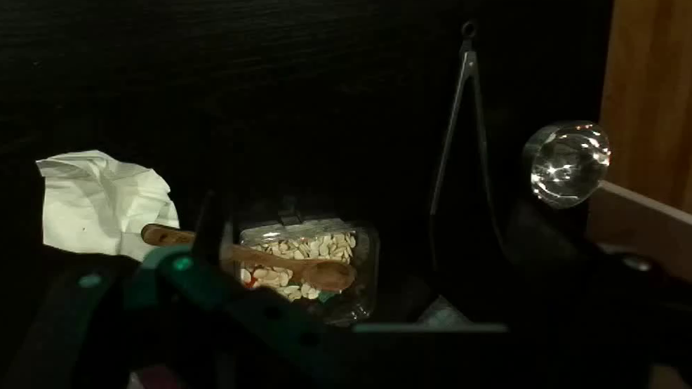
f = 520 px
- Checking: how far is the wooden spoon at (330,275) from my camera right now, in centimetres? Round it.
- The camera is 65 centimetres from the wooden spoon at (330,275).
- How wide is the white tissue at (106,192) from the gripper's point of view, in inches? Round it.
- Approximately 6 inches.
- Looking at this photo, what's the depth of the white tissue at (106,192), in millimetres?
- That's 552 millimetres.
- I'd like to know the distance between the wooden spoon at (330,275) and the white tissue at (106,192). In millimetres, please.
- Best guess: 292 millimetres.
